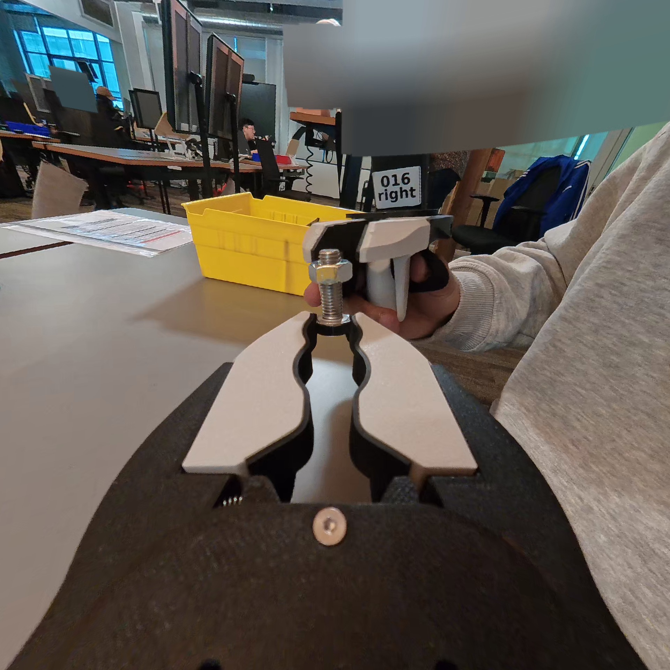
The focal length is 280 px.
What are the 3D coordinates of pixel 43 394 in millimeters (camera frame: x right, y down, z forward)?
(-221, 45, 213)

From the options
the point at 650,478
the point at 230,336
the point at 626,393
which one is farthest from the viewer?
the point at 230,336

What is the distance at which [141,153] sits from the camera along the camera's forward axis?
8.011ft

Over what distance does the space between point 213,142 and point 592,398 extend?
5.019 meters

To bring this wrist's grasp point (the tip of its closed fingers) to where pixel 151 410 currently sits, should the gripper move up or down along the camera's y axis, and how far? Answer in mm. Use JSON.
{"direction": "down", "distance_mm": 67}

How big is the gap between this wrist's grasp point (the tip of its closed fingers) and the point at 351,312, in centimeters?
8.0

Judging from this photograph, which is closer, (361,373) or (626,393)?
(361,373)

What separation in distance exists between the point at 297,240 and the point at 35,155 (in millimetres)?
4866

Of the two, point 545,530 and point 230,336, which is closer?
point 545,530

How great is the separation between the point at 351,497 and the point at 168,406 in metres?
0.155

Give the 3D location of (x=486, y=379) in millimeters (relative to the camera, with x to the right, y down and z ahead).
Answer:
(835, 244, 1552)

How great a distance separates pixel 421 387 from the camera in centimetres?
8.5

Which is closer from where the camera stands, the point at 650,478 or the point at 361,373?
the point at 361,373

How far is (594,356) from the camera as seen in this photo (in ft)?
0.646

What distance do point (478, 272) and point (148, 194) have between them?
5589 mm

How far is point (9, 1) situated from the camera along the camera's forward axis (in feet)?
15.492

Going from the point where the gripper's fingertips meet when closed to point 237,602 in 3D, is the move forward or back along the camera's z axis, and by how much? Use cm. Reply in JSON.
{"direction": "back", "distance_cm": 10.3}

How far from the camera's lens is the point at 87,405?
211 mm

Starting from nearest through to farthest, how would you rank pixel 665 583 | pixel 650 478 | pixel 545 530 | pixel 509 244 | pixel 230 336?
pixel 545 530, pixel 665 583, pixel 650 478, pixel 230 336, pixel 509 244

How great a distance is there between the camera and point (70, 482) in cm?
16.4

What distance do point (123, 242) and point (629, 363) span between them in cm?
69.4

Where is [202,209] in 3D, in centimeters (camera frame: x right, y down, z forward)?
(-18.9, -17.9, 40.0)

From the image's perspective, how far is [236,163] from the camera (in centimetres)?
131.5

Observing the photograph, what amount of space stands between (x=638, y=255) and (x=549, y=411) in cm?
11.9

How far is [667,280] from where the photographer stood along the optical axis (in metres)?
0.170

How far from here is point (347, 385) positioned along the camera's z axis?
0.878ft

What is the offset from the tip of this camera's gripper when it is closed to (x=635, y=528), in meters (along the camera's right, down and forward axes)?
(0.160, 0.112, 0.004)
